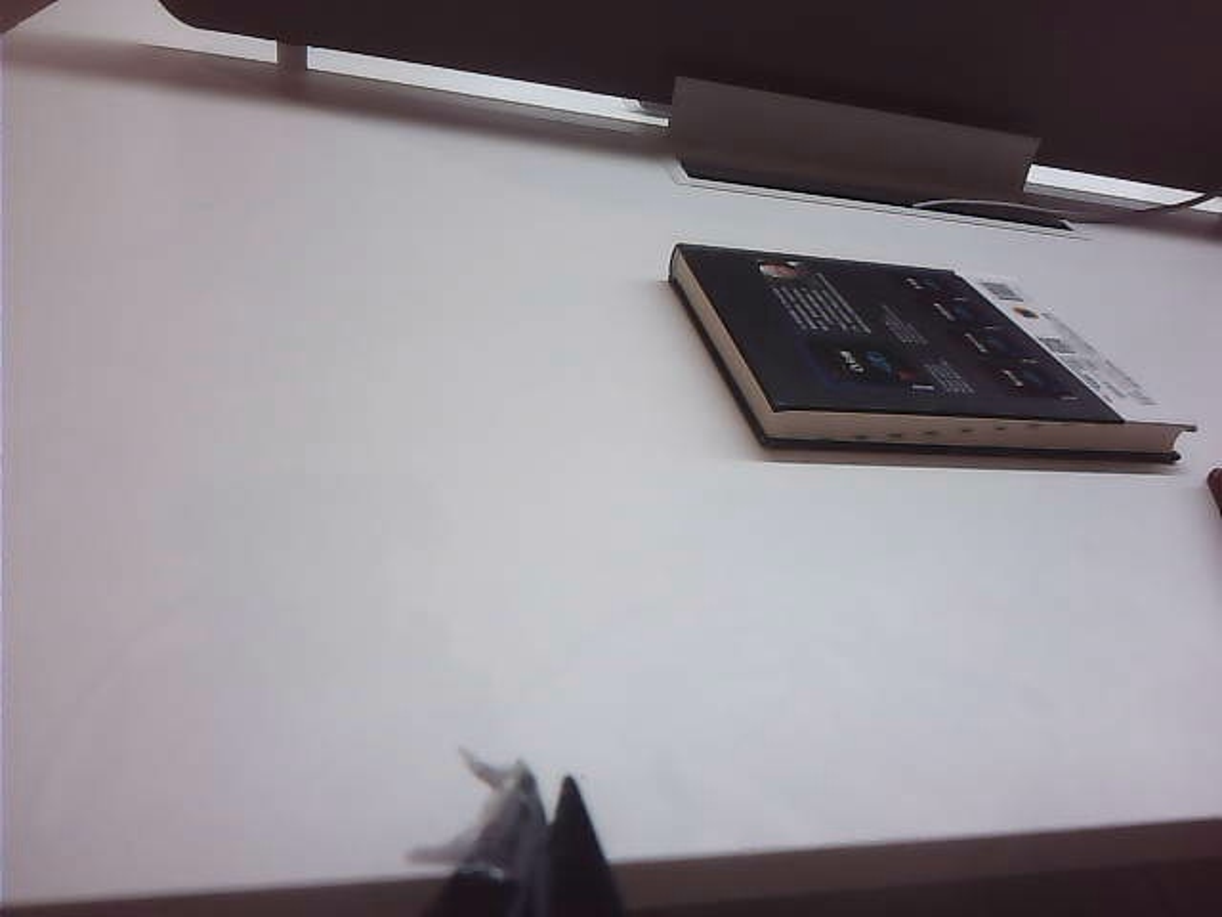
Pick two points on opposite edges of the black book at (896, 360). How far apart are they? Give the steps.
Physical size ~ 24.1 cm
Edges: (707, 342), (1137, 383)
Size in pixels = sqrt((1137 - 707)**2 + (383 - 342)**2) = 432 px
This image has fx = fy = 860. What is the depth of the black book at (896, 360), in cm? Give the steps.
Depth = focal length * physical size / size in pixels = 860 * 24.1 / 432 = 48.0 cm
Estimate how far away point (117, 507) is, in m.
0.293
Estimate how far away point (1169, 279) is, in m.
0.732
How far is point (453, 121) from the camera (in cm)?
69.9
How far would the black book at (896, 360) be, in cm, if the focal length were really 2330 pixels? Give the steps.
Depth = focal length * physical size / size in pixels = 2330 * 24.1 / 432 = 130.0 cm
